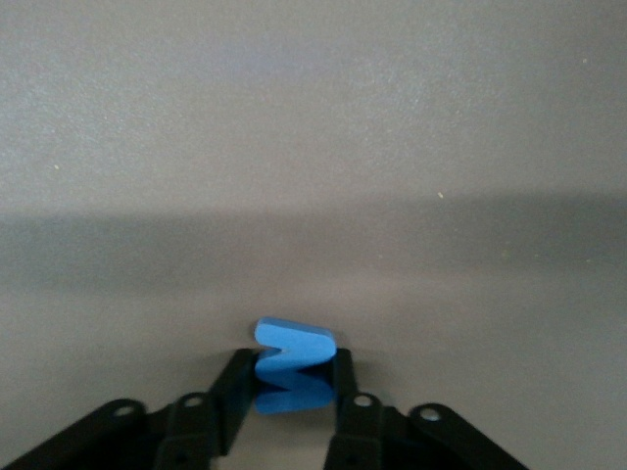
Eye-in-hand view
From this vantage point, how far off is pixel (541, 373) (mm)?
Maybe 160 mm.
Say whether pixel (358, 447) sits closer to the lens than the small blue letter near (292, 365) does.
yep
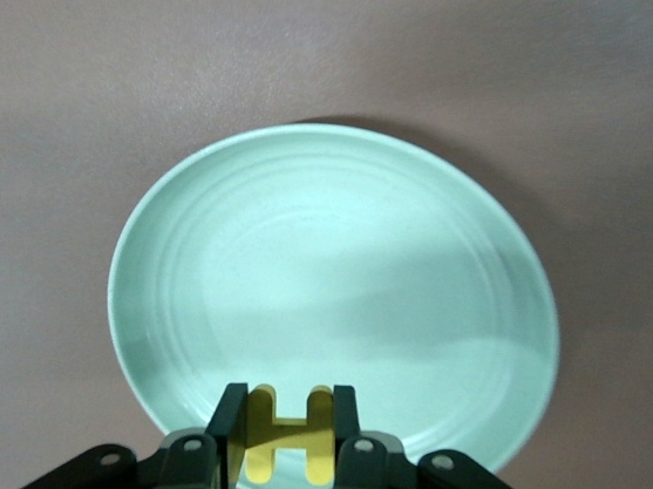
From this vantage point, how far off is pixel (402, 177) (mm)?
Maybe 185 mm.
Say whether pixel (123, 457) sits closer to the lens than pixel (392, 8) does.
yep
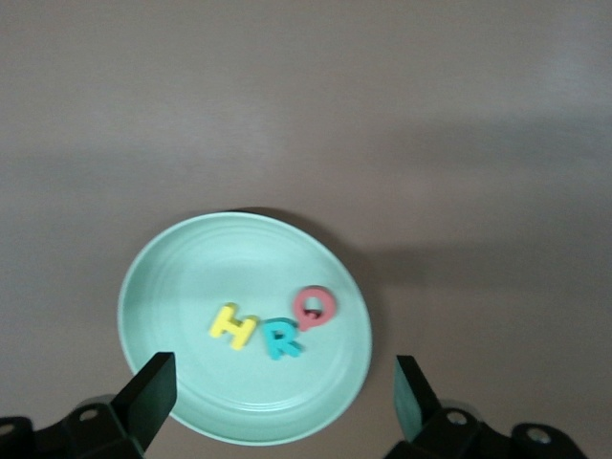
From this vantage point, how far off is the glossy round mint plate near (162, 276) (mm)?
Maybe 300 mm.
